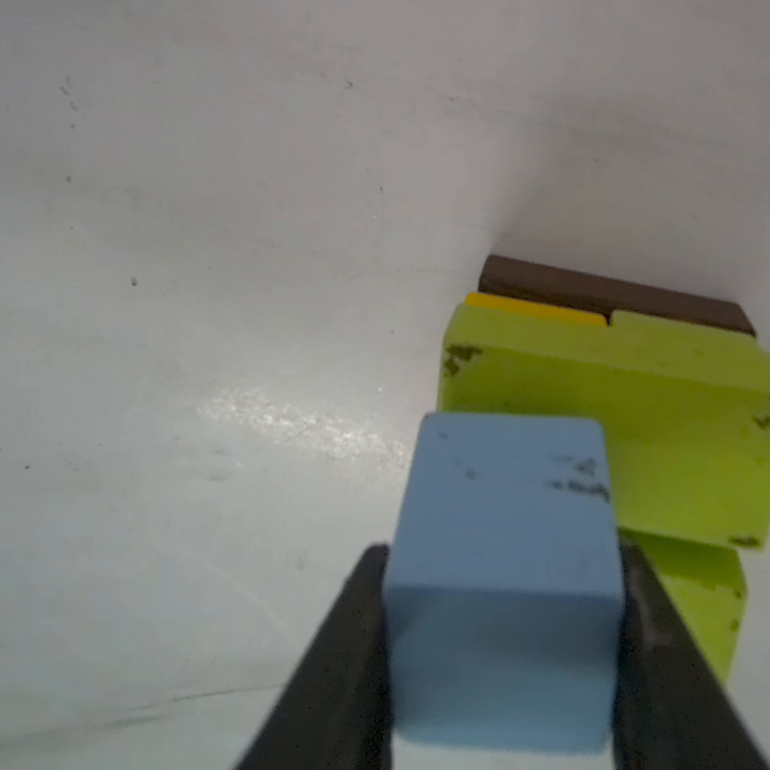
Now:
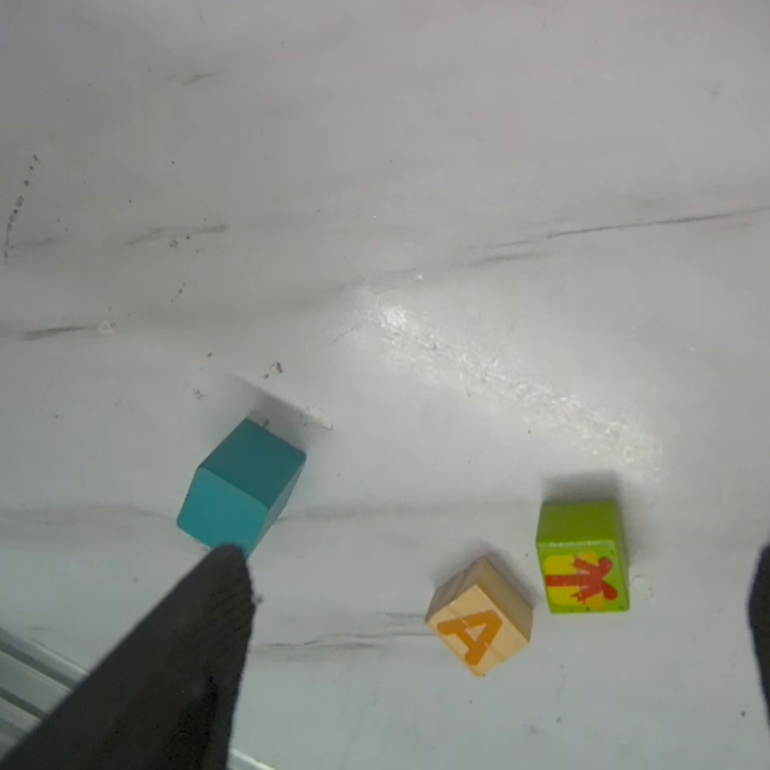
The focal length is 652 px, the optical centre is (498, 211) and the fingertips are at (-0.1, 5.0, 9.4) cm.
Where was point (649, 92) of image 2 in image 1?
[234, 567]
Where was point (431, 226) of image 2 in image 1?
[51, 691]
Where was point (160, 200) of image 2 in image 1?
out of view
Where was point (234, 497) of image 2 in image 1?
out of view
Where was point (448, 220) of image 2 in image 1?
[69, 687]
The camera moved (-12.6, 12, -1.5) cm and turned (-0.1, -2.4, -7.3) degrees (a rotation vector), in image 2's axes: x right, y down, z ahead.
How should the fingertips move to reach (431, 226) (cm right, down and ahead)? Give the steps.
Same point in image 1: (51, 691)
Lens distortion: small
Corrected for the turn = (51, 691) rotated by (0.1, 2.4, 7.3) degrees = (36, 618)
Parallax in x = 36 - 431 = -395 px
Pixels from centre = 36 - 498 = -462 px
Depth = (focal length × move right - pixels from centre × move ahead) / parallax = (652 × (-12.6) - (-462) × (-1.5)) / (-395) = (-8215.2 - 693) / (-395) = -8908.2 / (-395) = 22.6 cm
Right of the camera = (x - centre x) × depth / focal length = (431 - 498) × 22.6 / 652 = -2.3 cm
Down from the camera = (y - centre y) × depth / focal length = (226 - 211) × 22.6 / 652 = 0.5 cm
Offset = (right, down, depth) - fingertips = (-2.3, 0.5, 22.6) - (-0.1, 5.0, 9.4) = (-2.2, -4.5, 13.2) cm
If I closed now, would that point be between the fingertips? no
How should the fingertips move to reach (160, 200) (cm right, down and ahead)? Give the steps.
Same point in image 1: out of view, so can't triangulate
Depth by eye ≈ 24.7 cm
Right of the camera = (x - centre x) × depth / focal length = (160 - 498) × 24.7 / 652 = -12.8 cm
Down from the camera = (y - centre y) × depth / focal length = (200 - 211) × 24.7 / 652 = -0.4 cm
Offset = (right, down, depth) - fingertips = (-12.8, -0.4, 24.7) - (-0.1, 5.0, 9.4) = (-12.7, -5.4, 15.3) cm
If I closed now, would that point be between the fingertips? no
